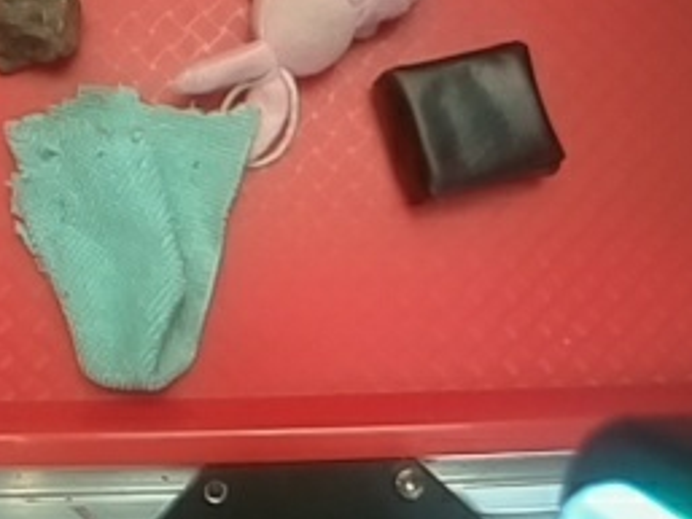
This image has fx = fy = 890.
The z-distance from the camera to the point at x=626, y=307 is 11.8 inches.
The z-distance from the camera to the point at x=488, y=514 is 11.4 inches.
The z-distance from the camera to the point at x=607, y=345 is 11.7 inches.
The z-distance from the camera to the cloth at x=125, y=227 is 10.2 inches.
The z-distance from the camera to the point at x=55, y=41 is 10.1 inches.
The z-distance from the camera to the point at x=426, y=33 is 11.5 inches.
